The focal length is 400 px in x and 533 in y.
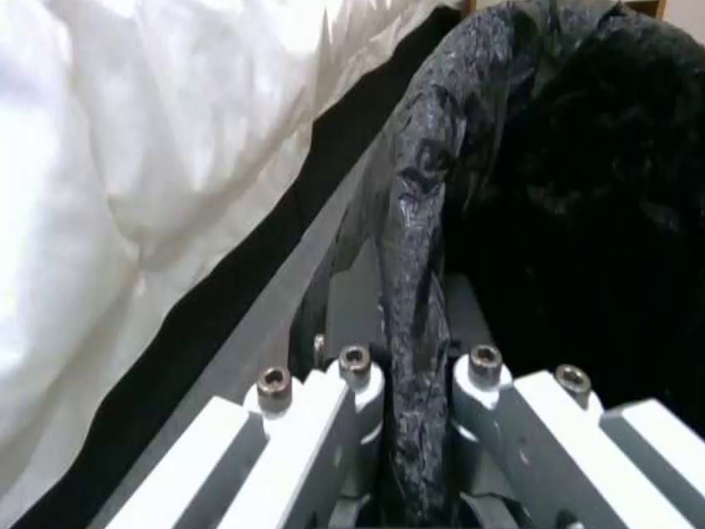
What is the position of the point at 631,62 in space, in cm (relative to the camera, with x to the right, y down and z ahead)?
(10.6, -5.8, 14.9)

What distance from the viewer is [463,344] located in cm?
10.0

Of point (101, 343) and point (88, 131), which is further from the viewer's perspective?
point (101, 343)

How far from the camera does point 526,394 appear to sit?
7.9 centimetres

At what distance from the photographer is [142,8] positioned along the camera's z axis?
0.230 m

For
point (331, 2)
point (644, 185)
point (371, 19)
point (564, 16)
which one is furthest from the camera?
point (371, 19)

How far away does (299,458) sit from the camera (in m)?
0.071

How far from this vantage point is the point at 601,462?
6.5 cm

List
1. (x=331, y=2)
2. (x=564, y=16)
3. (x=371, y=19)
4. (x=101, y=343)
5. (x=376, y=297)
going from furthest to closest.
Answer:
1. (x=371, y=19)
2. (x=331, y=2)
3. (x=101, y=343)
4. (x=564, y=16)
5. (x=376, y=297)

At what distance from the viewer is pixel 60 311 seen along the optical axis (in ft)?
0.702

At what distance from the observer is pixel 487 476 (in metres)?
0.090

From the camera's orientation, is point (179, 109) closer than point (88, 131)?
No

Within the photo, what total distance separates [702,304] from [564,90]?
0.099m

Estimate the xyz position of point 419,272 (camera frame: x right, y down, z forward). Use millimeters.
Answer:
(17, 1, 103)

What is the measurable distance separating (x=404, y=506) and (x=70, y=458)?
0.797 ft

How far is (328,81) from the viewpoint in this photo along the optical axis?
0.458 m

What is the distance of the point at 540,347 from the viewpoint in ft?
0.673

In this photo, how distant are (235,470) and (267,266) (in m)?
0.418

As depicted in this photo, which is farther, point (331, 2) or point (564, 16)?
point (331, 2)

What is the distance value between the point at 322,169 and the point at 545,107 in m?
0.447

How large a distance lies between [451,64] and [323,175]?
1.554 ft

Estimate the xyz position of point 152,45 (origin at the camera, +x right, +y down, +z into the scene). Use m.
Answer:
(-0.120, -0.099, 0.239)

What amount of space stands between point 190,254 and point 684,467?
12.35 inches
